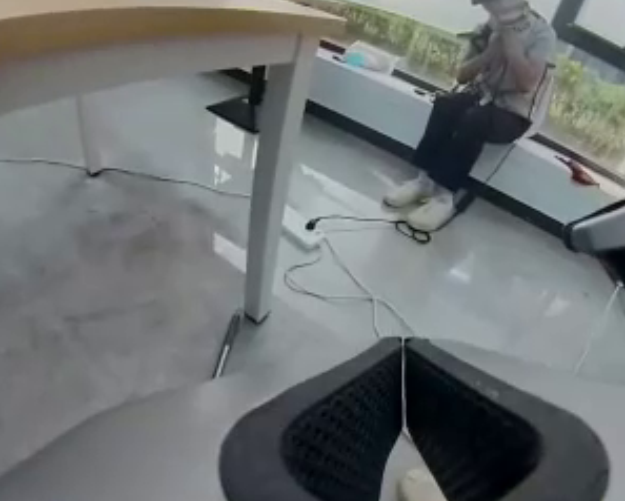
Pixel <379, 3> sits 155.2 centimetres from the camera.
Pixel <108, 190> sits 105.2 centimetres from the camera.
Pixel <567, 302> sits 103.7 centimetres from the camera.
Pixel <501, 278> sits 109.1 centimetres from the camera.
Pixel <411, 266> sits 107.7 centimetres from the camera.
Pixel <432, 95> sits 153.1 centimetres from the camera.
